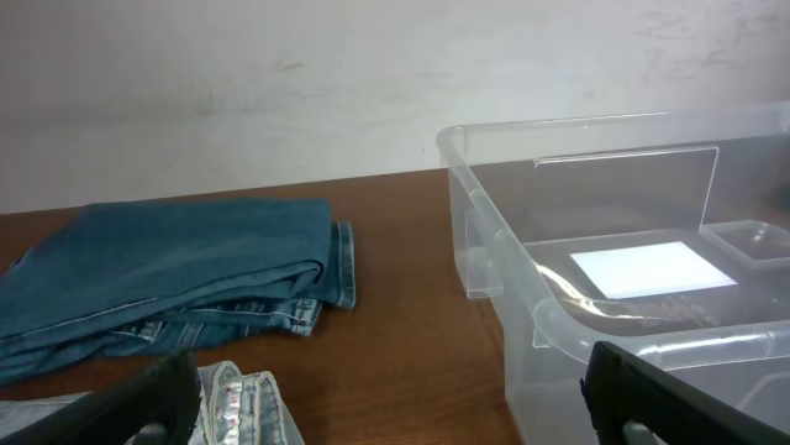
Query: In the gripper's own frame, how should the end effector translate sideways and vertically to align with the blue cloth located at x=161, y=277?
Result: Left: 197 mm and down: 114 mm.
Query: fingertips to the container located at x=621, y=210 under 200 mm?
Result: nope
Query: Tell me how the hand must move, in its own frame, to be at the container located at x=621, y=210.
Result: Right: 238 mm, down: 102 mm and forward: 316 mm.
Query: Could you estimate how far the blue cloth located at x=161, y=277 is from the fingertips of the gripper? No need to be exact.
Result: Roughly 308 mm.
